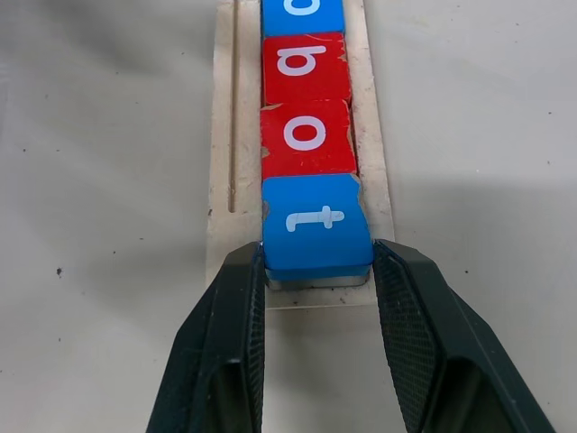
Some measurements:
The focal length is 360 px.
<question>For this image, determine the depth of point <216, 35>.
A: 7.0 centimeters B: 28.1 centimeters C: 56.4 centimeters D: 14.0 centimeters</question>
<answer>D</answer>
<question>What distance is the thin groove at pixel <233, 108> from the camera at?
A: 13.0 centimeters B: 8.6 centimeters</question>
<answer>A</answer>
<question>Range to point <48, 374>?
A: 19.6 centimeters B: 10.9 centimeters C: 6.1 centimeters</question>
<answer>B</answer>
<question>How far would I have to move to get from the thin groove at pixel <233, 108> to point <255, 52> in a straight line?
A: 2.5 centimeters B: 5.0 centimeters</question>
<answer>A</answer>
